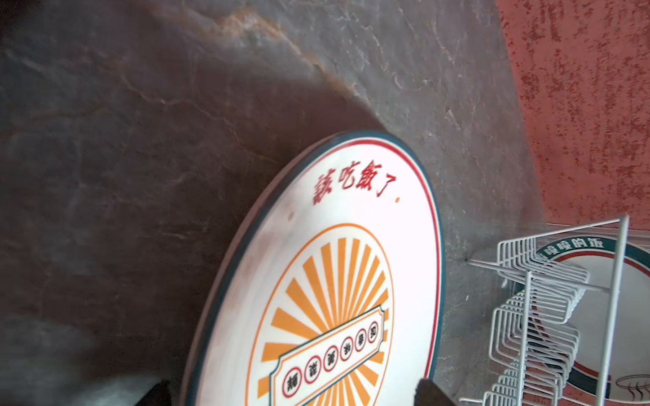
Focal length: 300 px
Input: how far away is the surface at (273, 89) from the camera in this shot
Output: Roughly 5 in.
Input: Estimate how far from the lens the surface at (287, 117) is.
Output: 6 in, roughly.
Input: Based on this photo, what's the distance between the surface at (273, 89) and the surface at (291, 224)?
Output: ~2 in
